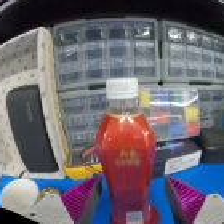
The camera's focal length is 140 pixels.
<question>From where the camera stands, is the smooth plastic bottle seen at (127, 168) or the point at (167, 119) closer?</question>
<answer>smooth plastic bottle seen at (127, 168)</answer>
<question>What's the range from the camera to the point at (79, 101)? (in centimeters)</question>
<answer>36</answer>
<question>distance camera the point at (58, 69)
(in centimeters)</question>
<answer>33</answer>
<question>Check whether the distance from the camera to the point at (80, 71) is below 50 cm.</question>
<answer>Yep.</answer>
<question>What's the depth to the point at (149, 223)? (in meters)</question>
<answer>0.16</answer>
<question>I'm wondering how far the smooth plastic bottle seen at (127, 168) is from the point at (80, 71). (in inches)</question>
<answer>11</answer>
